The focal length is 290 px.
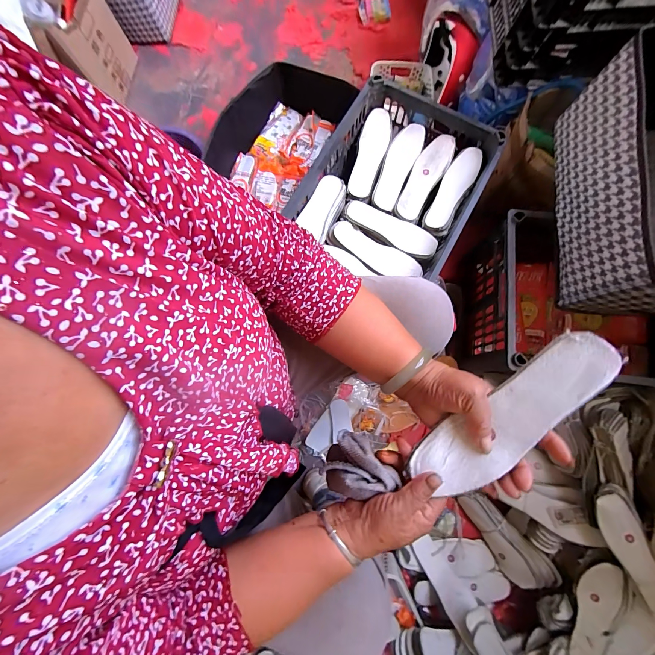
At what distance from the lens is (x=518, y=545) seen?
2.283 feet

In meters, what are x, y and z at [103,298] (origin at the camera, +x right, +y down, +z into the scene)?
(-0.123, -0.016, 0.161)

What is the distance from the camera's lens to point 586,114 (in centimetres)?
53.9

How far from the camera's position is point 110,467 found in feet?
0.594

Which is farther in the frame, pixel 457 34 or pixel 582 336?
pixel 457 34

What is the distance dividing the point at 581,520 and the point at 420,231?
0.714 meters

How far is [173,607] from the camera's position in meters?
0.264

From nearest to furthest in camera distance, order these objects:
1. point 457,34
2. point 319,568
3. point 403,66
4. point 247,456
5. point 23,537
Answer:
point 23,537, point 247,456, point 319,568, point 457,34, point 403,66

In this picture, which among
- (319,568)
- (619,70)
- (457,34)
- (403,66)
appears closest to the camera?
(319,568)

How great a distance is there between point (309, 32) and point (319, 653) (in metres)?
1.670

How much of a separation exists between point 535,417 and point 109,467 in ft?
1.135

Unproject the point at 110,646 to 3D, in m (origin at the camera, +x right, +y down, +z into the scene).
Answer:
(-0.152, 0.223, 0.206)

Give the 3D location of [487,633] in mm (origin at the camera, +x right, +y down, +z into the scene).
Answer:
(322, 617, 593)

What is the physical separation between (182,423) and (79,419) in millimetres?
61

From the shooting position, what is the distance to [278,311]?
0.352m

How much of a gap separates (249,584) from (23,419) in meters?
0.260

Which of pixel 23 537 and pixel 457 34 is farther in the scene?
pixel 457 34

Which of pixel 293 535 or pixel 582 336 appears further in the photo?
pixel 293 535

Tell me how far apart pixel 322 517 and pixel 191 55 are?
151.4cm

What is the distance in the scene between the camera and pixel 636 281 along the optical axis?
1.436ft

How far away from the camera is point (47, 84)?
0.140 metres

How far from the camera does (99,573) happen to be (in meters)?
0.173

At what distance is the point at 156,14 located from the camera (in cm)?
100.8
